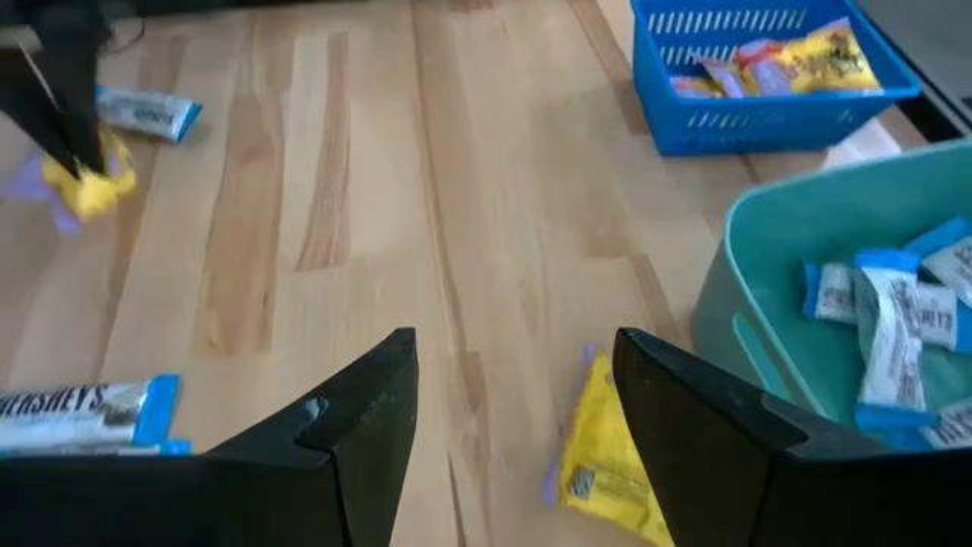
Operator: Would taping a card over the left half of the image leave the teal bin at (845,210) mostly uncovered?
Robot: yes
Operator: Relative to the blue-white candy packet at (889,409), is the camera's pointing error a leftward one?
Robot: yes
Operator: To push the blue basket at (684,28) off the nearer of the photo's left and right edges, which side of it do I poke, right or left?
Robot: left
